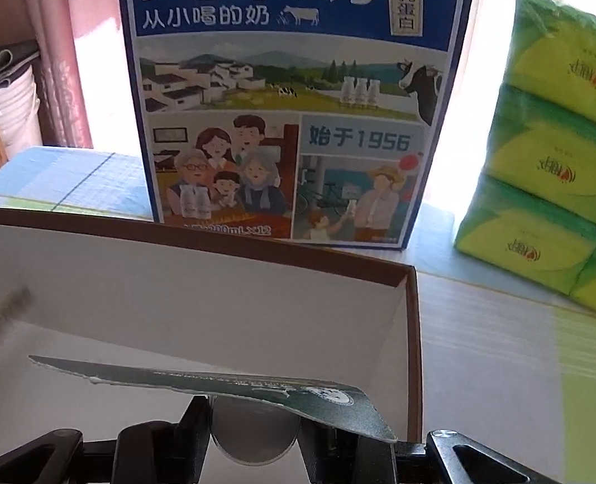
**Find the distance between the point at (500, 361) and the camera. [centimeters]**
That's 29.0 cm.

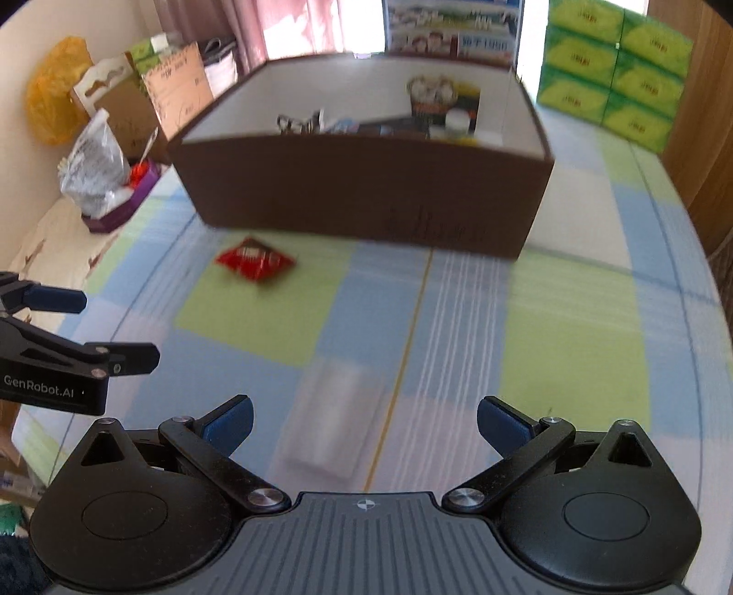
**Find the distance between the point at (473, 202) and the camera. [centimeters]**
That's 25.2 cm.

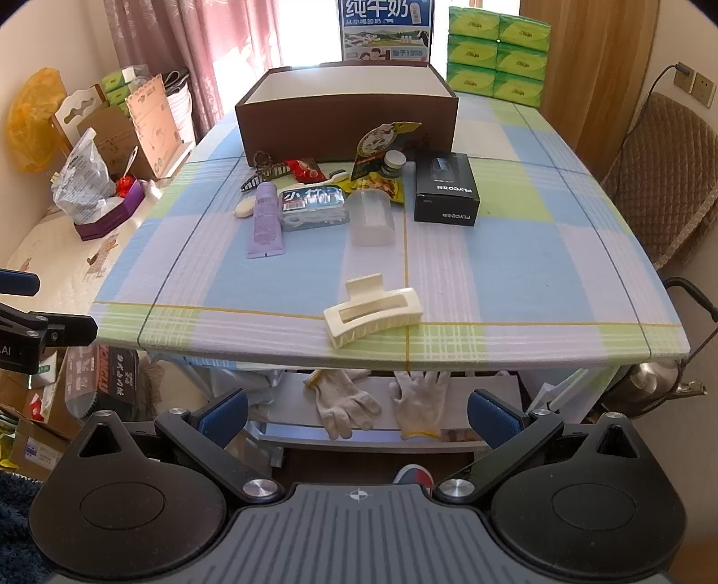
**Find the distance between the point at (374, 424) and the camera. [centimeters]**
That's 66.1 cm.

